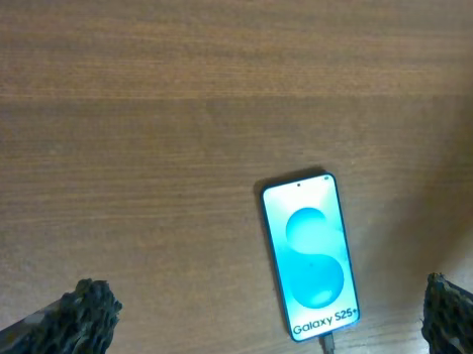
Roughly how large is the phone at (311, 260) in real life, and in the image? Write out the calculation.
Real size ~ 15.4 cm
Opposite edges: (296, 180), (326, 332)
Size in the image = sqrt((326 - 296)**2 + (332 - 180)**2) = 155 px
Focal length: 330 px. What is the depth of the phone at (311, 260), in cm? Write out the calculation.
Distance = focal length * real size / size in the image = 330 * 15.4 / 155 = 32.8 cm
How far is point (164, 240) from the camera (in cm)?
29.1
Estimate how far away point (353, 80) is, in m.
0.327
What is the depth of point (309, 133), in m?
0.319
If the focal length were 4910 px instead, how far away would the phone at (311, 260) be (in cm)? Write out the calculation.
Distance = focal length * real size / size in the image = 4910 * 15.4 / 155 = 487.8 cm
